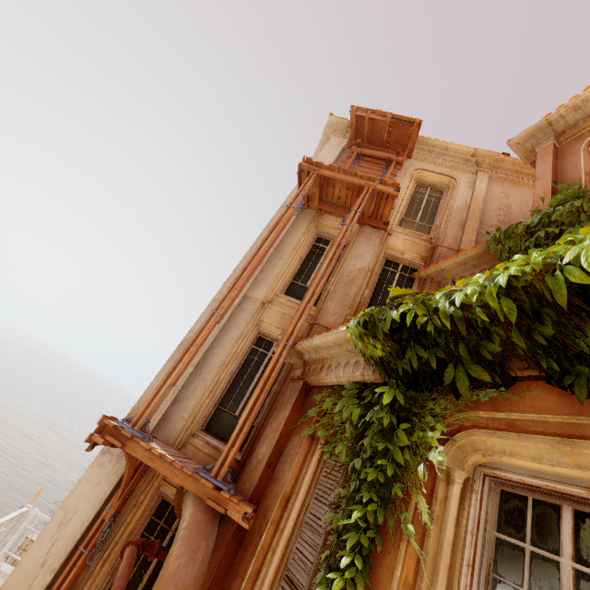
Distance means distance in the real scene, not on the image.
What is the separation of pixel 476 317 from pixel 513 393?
688 mm

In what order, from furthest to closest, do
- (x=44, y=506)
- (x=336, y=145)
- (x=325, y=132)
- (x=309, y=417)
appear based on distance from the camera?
(x=44, y=506) > (x=325, y=132) > (x=336, y=145) > (x=309, y=417)

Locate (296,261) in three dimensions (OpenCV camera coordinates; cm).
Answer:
(4, -99, 872)

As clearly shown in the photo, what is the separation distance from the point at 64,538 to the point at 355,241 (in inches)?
356

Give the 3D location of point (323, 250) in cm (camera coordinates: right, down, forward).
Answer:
(88, -139, 920)

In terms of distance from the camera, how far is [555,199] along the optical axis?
5637 millimetres

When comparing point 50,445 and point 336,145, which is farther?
point 50,445

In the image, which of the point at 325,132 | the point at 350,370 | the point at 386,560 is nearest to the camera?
the point at 386,560

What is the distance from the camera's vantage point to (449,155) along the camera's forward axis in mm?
10609

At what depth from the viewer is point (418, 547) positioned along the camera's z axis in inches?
87.6

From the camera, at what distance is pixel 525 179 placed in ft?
32.7

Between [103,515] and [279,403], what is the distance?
351 cm

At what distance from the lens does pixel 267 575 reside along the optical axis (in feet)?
11.9

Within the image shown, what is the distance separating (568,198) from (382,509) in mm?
6484

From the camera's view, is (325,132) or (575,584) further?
(325,132)

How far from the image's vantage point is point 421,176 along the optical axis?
1064cm

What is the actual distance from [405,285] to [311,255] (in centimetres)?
289

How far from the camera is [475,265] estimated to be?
22.9 feet

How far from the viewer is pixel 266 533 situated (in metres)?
3.92

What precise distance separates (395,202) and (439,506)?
889 centimetres

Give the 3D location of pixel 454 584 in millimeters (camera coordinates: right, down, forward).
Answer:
(1173, 2127, 2164)

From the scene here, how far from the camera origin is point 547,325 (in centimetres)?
204

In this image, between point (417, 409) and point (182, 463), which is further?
point (182, 463)
